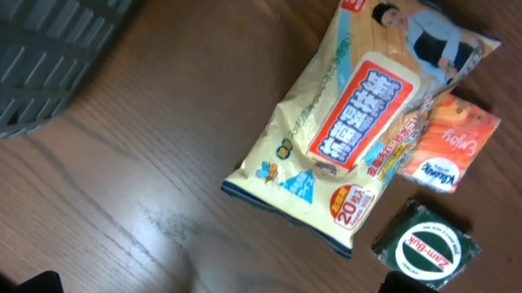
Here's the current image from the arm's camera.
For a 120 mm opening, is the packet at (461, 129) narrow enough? Yes
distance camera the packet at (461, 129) It's 264 mm away.
